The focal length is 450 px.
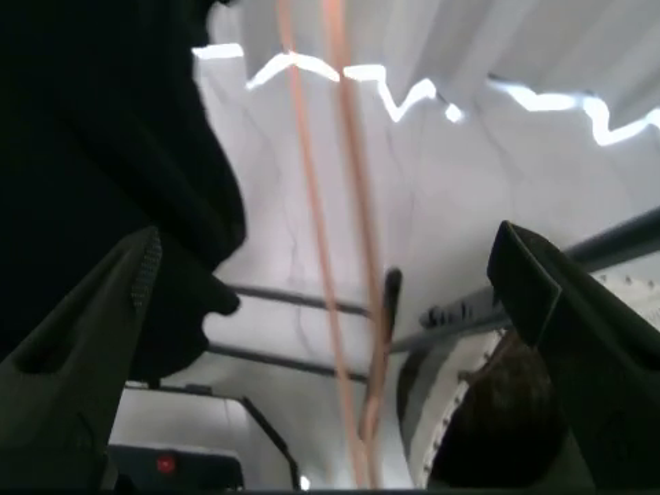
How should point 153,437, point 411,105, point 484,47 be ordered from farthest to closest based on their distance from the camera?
1. point 411,105
2. point 484,47
3. point 153,437

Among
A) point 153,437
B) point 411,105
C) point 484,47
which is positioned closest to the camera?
point 153,437

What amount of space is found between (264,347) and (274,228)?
30.4 cm

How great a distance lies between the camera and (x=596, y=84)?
123.4 cm

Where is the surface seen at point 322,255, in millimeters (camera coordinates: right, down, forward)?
(-23, 18, 1157)

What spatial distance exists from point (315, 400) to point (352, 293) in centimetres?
27.5

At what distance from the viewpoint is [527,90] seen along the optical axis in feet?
4.21

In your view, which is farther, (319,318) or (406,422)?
(319,318)

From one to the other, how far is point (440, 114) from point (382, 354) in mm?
681

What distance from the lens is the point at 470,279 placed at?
3.831 feet

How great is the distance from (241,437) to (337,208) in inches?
24.59

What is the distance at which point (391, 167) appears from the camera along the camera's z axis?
1.23 metres

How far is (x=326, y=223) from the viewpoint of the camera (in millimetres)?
1177

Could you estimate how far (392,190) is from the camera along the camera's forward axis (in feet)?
3.98

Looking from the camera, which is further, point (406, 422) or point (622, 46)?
point (622, 46)

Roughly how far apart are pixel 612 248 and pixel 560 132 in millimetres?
1161

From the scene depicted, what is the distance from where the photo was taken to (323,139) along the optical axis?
1.23m

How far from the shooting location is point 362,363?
3.555 ft

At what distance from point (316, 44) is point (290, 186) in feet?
1.28

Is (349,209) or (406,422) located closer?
(406,422)

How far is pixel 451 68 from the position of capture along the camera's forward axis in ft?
3.81

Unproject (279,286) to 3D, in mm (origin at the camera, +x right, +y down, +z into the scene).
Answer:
(-130, 98, 1126)

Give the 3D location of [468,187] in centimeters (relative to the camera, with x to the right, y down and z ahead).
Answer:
(36.7, -16.2, 123.2)
